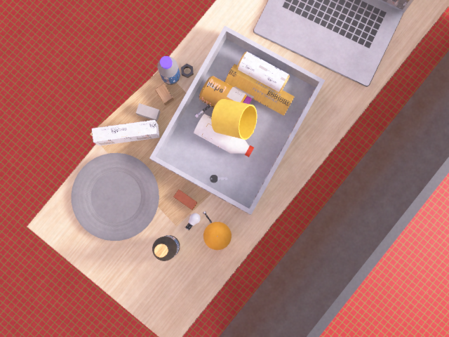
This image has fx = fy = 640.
The can — how long is it?
A) 0.4 ft
B) 1.4 ft
C) 0.8 ft
A)
For a 0.26 ft opening, is the can narrow enough?
A) Yes
B) No
A)
I'd like to know the distance between the bottle located at column 222, row 139 and the can located at column 263, row 71.
A) 0.7 ft
B) 0.2 ft
C) 0.4 ft
D) 0.1 ft
A)
